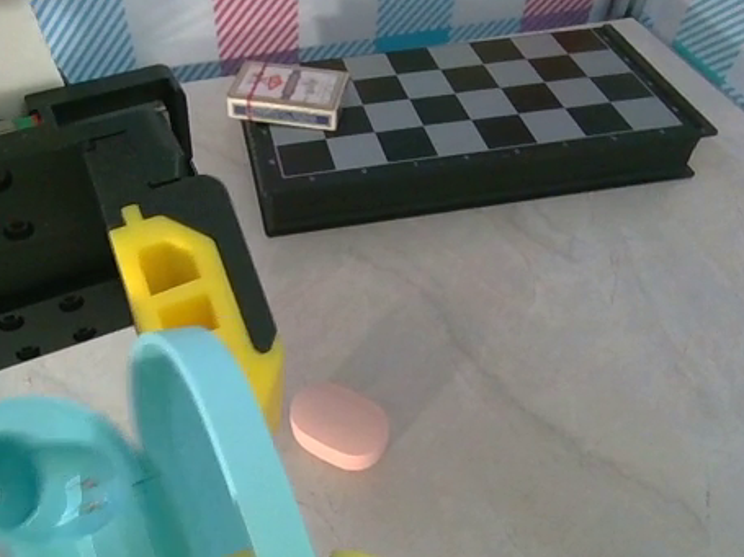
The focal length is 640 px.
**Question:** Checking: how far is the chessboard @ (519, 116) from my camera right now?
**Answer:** 0.516 m from the camera.

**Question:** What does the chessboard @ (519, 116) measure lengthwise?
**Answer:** Somewhere around 0.362 m.

